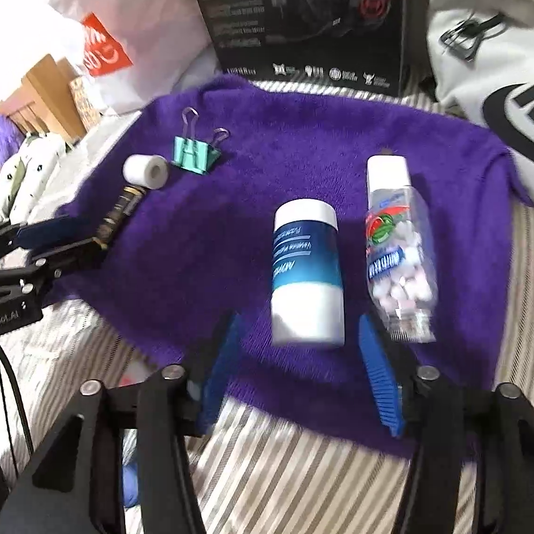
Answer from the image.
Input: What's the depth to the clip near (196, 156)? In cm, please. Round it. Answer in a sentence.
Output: I'd estimate 22 cm.
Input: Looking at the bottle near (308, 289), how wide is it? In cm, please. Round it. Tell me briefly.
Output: Around 3 cm across.
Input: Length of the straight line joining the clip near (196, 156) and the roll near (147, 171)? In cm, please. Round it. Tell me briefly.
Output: Around 4 cm, point to point.
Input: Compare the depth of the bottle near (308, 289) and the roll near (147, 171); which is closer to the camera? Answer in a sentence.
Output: The bottle is closer to the camera.
